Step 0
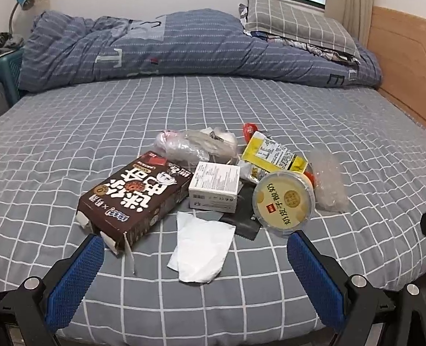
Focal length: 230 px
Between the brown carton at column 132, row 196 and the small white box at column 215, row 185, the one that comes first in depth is the brown carton.
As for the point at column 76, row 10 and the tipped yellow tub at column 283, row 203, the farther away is the point at column 76, row 10.
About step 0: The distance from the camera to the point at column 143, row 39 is eighty-one centimetres.
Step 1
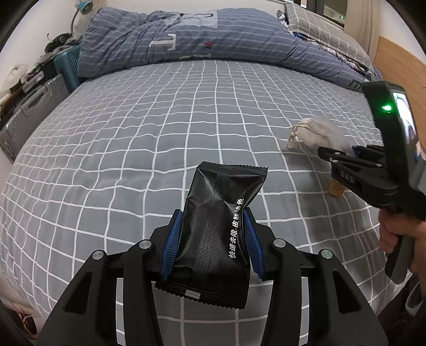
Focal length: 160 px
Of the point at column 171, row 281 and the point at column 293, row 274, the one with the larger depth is the point at column 171, row 281.
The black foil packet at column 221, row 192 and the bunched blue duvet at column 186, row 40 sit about seventy-three centimetres from each other.
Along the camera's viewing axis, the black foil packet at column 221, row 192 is thirteen centimetres out.
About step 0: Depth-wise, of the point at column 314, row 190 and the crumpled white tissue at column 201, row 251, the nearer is the crumpled white tissue at column 201, row 251.
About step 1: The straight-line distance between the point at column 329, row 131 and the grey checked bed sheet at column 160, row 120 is twenty-nine centimetres.
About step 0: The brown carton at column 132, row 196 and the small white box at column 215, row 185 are twelve centimetres apart.
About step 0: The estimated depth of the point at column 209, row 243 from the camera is twenty-eight centimetres.
